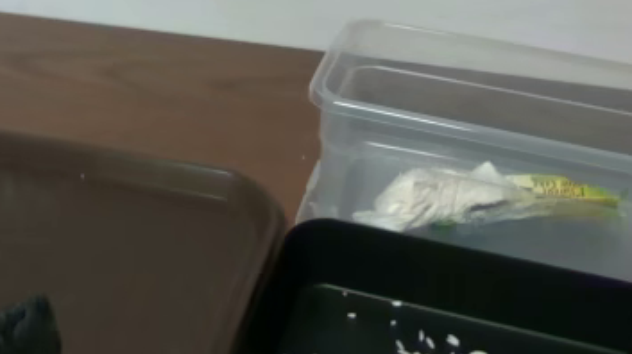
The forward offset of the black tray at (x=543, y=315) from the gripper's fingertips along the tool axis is 0.168 m.
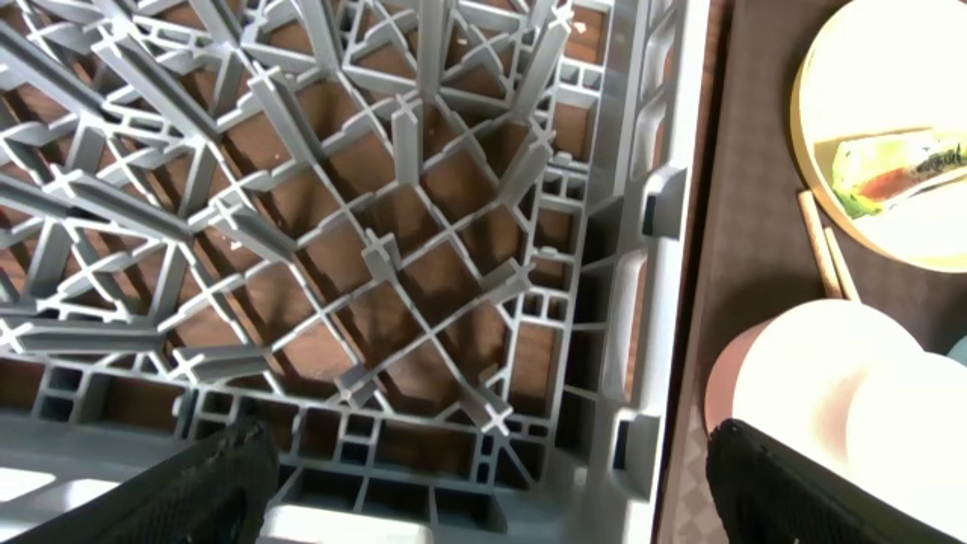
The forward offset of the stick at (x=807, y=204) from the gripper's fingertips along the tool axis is 0.219 m.
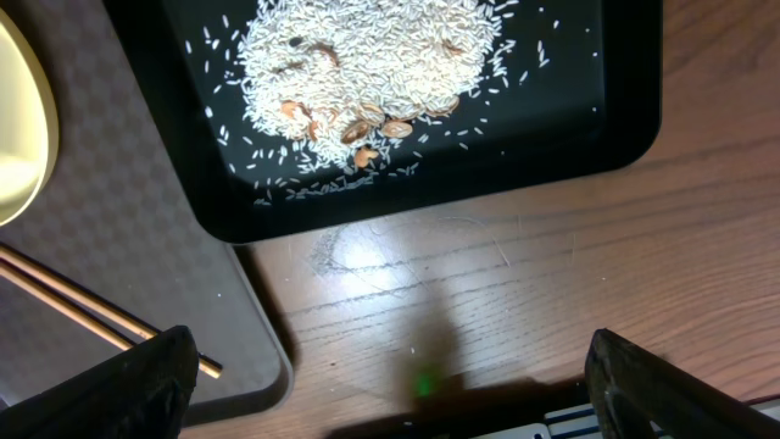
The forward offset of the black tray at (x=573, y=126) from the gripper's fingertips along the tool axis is 0.180 m.
